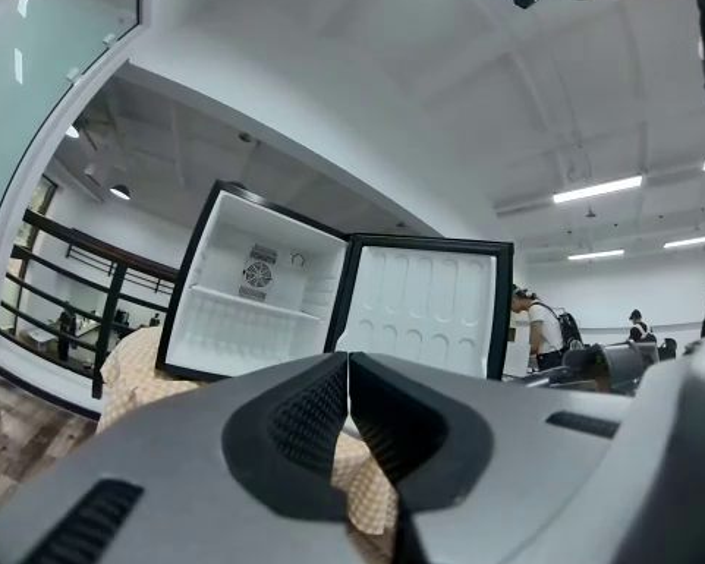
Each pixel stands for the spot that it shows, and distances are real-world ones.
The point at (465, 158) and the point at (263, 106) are 2.51 metres apart.
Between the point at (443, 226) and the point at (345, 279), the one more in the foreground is the point at (345, 279).
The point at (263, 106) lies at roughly 1.24 metres from the camera.
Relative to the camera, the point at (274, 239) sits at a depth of 0.72 metres.
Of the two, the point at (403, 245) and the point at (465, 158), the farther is the point at (465, 158).
